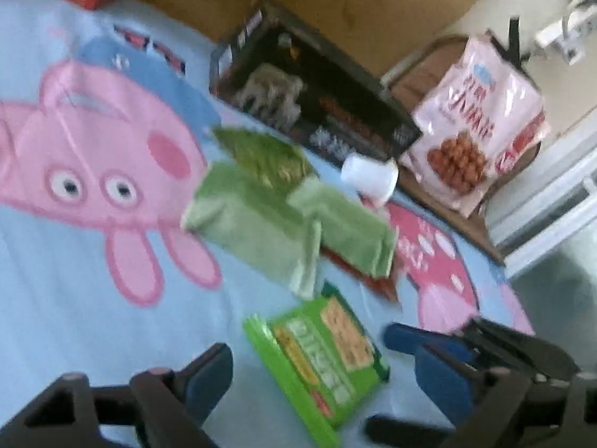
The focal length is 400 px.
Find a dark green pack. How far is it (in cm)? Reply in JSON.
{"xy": [265, 154], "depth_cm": 28.3}
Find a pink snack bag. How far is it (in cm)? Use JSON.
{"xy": [474, 131], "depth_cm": 52.1}
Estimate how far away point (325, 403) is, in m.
0.175
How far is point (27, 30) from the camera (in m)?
0.178
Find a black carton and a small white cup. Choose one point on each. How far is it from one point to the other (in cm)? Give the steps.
Black carton: pixel (313, 99), depth ≈ 33.0 cm
Small white cup: pixel (369, 175), depth ≈ 37.3 cm
Offset in the image plane ≈ 8.0 cm
Depth offset = 37.3 - 33.0 = 4.3 cm
Distance = √(offset in the image plane² + depth offset²) = √(8.0² + 4.3²) = 9.1 cm
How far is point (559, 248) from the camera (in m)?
0.685
